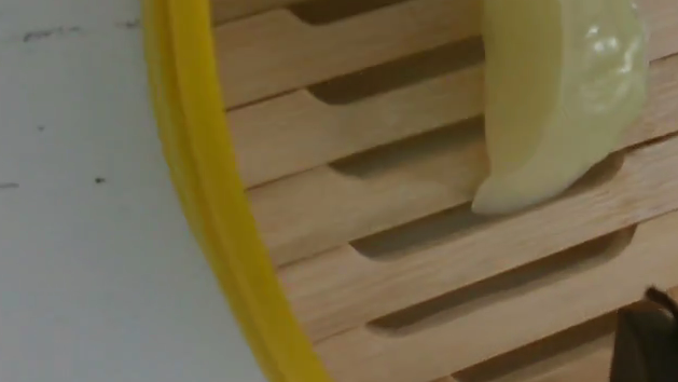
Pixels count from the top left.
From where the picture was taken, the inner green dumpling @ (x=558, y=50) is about 153 mm away.
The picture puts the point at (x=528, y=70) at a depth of 156 mm.
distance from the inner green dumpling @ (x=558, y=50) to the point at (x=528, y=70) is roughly 6 mm
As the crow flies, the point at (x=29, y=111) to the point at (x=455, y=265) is 84 mm.
